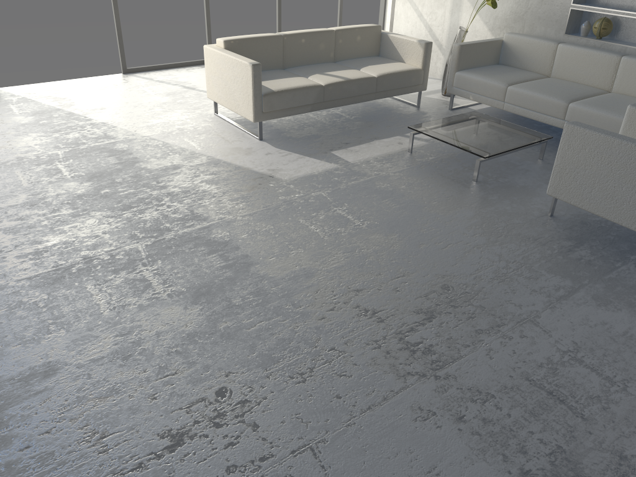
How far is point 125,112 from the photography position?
15.8ft

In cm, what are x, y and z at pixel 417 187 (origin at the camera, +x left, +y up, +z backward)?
(-66, 34, -365)

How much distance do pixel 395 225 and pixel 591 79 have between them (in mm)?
2648

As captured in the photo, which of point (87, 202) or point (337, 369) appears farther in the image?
point (87, 202)

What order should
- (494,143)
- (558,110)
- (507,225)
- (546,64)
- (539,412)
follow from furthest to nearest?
(546,64), (558,110), (494,143), (507,225), (539,412)

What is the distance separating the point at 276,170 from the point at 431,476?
2.49 meters

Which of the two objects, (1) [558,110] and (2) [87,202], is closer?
(2) [87,202]

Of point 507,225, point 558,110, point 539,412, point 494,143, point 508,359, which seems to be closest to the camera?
point 539,412

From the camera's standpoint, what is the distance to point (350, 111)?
16.6 ft

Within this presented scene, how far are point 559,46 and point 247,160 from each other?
9.63 feet

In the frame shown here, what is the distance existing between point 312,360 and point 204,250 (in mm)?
991

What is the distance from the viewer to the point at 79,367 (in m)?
2.11

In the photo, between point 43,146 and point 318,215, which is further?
point 43,146

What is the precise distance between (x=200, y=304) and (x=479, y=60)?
3.85 metres

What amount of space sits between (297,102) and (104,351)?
2.73 meters

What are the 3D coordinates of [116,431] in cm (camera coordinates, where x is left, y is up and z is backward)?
(68, -65, -186)

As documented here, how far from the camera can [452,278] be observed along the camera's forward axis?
107 inches

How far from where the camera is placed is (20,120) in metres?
4.56

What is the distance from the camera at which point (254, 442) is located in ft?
6.02

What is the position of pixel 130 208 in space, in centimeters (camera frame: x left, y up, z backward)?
(111, 17, -326)

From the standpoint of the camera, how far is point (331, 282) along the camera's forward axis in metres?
2.66

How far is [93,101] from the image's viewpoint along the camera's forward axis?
16.6 ft

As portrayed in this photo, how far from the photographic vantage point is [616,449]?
186 centimetres
